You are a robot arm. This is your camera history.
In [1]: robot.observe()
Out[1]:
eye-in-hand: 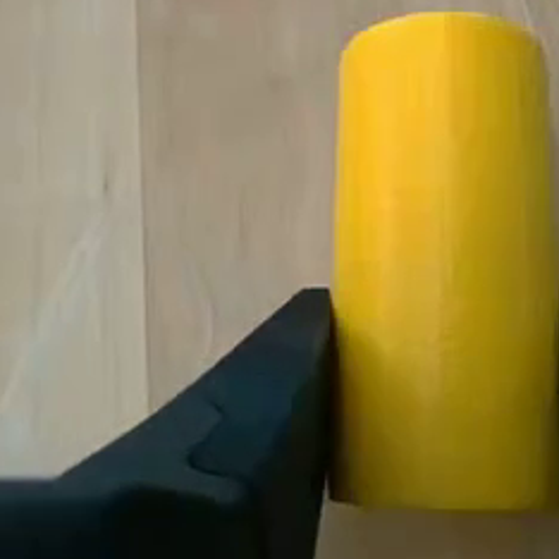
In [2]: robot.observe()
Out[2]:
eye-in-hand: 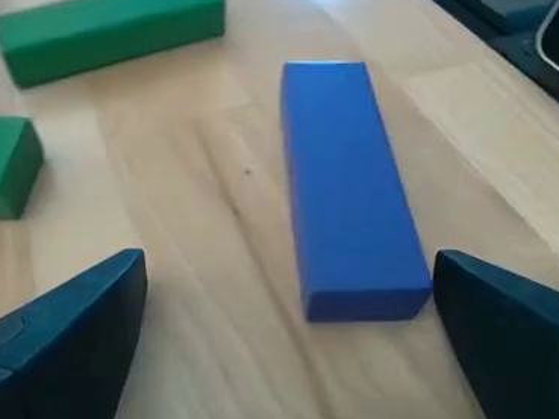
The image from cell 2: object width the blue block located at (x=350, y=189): 3 centimetres
